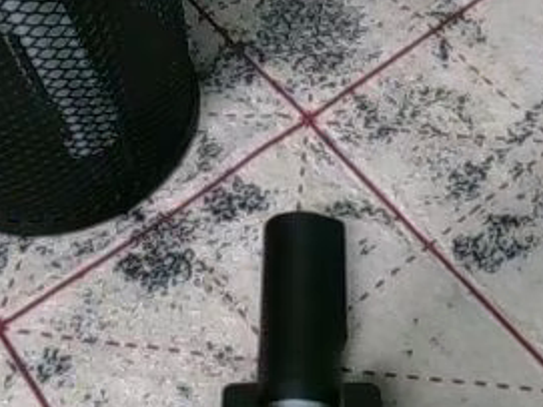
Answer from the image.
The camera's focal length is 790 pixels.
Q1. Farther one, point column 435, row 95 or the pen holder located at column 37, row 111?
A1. point column 435, row 95

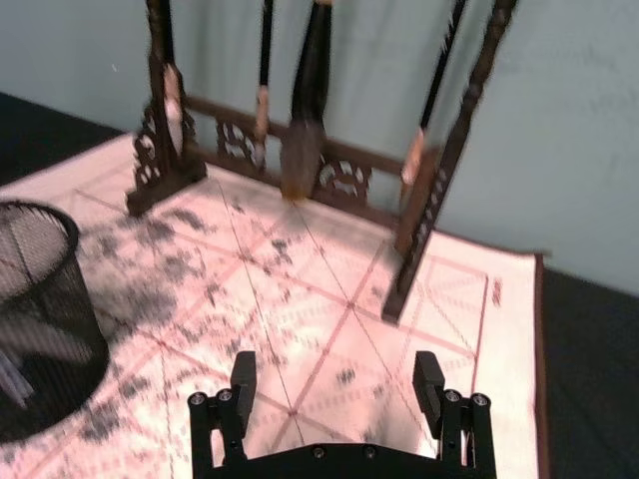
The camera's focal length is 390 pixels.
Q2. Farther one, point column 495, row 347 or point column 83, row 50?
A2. point column 83, row 50

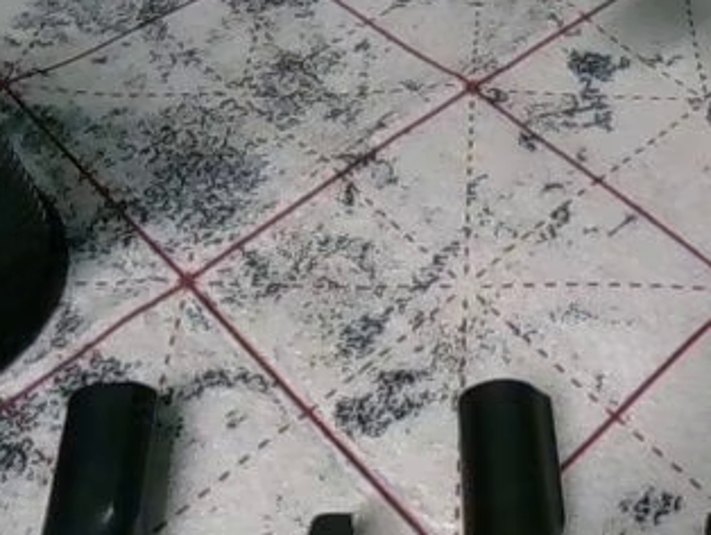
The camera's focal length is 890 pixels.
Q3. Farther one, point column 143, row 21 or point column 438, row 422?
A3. point column 143, row 21

